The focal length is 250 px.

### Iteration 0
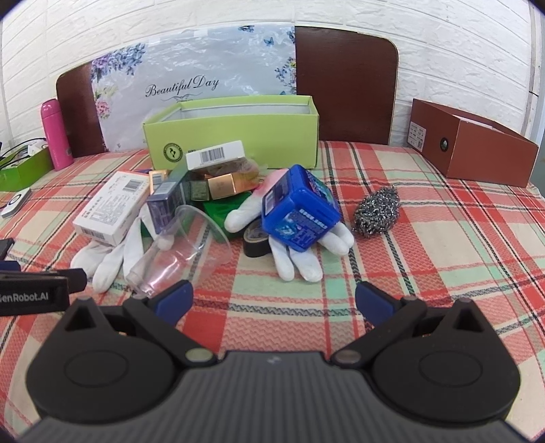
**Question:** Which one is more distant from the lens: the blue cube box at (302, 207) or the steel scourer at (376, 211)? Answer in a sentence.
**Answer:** Of the pair the blue cube box at (302, 207) and the steel scourer at (376, 211), the one farther out is the steel scourer.

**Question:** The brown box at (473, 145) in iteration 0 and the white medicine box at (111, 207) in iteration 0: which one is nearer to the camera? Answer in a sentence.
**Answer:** Comparing the brown box at (473, 145) in iteration 0 with the white medicine box at (111, 207) in iteration 0, the nearer to the camera is the white medicine box.


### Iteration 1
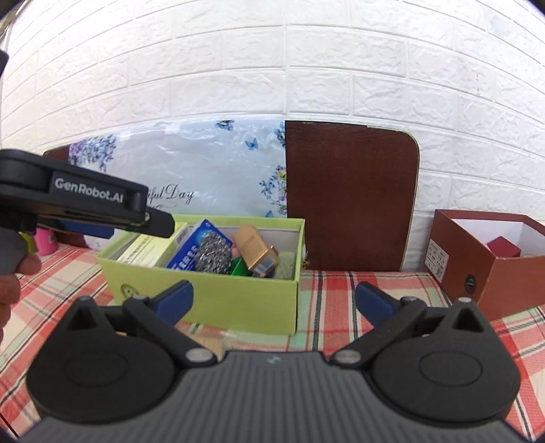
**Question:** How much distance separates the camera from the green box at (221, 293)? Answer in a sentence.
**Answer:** The green box at (221, 293) appears at a camera distance of 27.2 cm.

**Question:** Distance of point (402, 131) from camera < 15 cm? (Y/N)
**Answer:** N

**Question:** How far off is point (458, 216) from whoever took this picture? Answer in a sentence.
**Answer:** Point (458, 216) is at a depth of 37.3 cm.


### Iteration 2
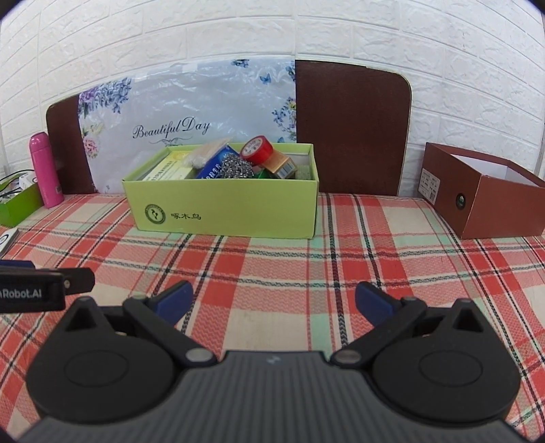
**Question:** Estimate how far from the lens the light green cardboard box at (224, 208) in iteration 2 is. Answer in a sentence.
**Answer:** The light green cardboard box at (224, 208) in iteration 2 has a depth from the camera of 32.9 cm.

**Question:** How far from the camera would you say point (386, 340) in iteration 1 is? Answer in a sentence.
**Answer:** The z-distance from the camera to point (386, 340) in iteration 1 is 6.2 cm.

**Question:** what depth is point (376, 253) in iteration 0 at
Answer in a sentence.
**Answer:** Along the camera's viewing axis, point (376, 253) in iteration 0 is 24.8 cm out.

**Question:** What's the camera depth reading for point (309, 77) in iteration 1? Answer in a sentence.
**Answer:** Point (309, 77) in iteration 1 sits 34.7 cm from the camera.

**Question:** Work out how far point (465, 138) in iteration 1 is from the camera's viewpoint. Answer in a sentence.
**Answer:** The z-distance from the camera to point (465, 138) in iteration 1 is 33.6 cm.

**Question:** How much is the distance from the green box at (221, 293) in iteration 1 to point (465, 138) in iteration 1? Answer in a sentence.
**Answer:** Going straight from the green box at (221, 293) in iteration 1 to point (465, 138) in iteration 1 covers 46.4 cm.

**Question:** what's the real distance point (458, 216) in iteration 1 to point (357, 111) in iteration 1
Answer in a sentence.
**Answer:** The 3D distance between point (458, 216) in iteration 1 and point (357, 111) in iteration 1 comes to 26.5 cm.

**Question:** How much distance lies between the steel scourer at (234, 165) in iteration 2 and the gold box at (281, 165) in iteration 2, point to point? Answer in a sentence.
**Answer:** The straight-line distance between the steel scourer at (234, 165) in iteration 2 and the gold box at (281, 165) in iteration 2 is 6.2 cm.

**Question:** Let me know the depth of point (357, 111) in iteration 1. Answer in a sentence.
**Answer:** The range from the camera to point (357, 111) in iteration 1 is 35.6 cm.

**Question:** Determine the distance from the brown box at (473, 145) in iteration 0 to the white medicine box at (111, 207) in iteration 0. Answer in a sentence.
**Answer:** The brown box at (473, 145) in iteration 0 and the white medicine box at (111, 207) in iteration 0 are 55.6 cm apart.

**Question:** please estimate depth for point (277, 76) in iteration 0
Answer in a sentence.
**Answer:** Measured from the camera, point (277, 76) in iteration 0 is 44.3 cm away.

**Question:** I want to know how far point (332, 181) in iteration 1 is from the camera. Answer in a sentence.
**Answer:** Along the camera's viewing axis, point (332, 181) in iteration 1 is 37.7 cm out.

